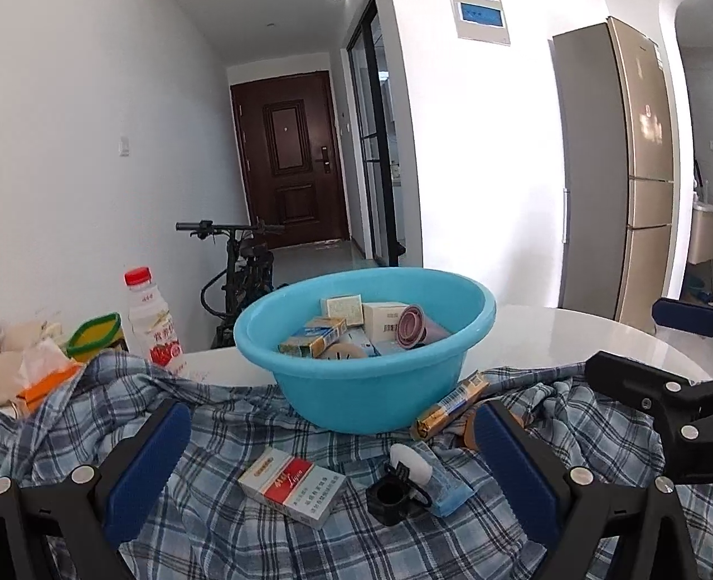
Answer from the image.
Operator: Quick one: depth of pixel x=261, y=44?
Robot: about 9.4 feet
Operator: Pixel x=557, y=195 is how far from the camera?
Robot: about 5.6 feet
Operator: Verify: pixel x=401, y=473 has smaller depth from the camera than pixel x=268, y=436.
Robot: yes
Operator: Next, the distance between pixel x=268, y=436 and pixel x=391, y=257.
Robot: about 8.3 feet
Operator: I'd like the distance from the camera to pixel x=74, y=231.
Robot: about 2.5 feet
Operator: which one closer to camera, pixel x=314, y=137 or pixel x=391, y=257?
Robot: pixel x=391, y=257
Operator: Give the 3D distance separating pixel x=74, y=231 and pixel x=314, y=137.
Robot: about 11.6 feet
